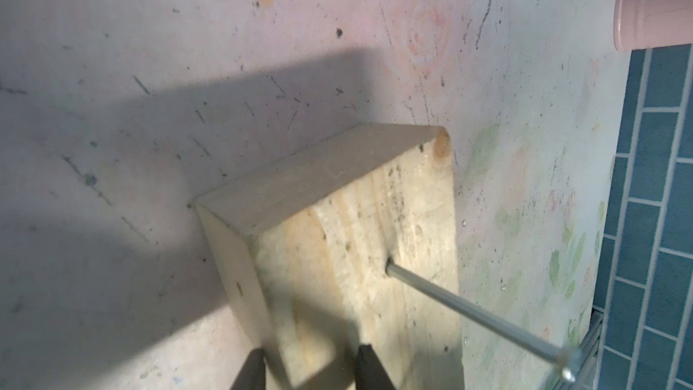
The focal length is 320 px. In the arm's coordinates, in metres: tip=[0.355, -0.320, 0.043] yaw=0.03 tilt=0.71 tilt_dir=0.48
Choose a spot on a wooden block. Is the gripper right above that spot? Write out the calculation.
Wooden block: at (306, 227)
Where the gripper would land: (310, 352)
Offset right in the picture ≈ -0.008 m
Offset up in the picture ≈ 0.041 m
Picture right, in the arm's axes = (cos(yaw), sin(yaw)) = (cos(0.03), sin(0.03)) = (1.000, 0.030)
Picture up, in the arm's axes = (-sin(yaw), cos(yaw)) = (-0.030, 1.000)
Move = offset right × picture right + offset up × picture up = -0.008 × (1.000, 0.030) + 0.041 × (-0.030, 1.000) = (-0.009, 0.041) m
Goal = tip + move = (0.355, -0.320) + (-0.009, 0.041) = (0.346, -0.279) m
Length of the move = √((-0.009)² + 0.041²) = 0.042 m
Lined up (within 0.02 m)? 0.042 ≥ 0.02, so no
